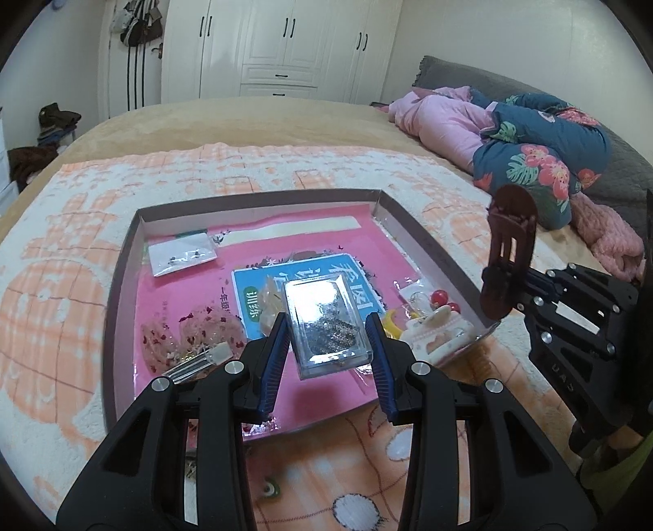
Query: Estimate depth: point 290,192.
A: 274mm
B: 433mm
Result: A
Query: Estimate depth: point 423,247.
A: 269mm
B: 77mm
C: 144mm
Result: A
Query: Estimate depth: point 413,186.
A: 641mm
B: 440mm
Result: B
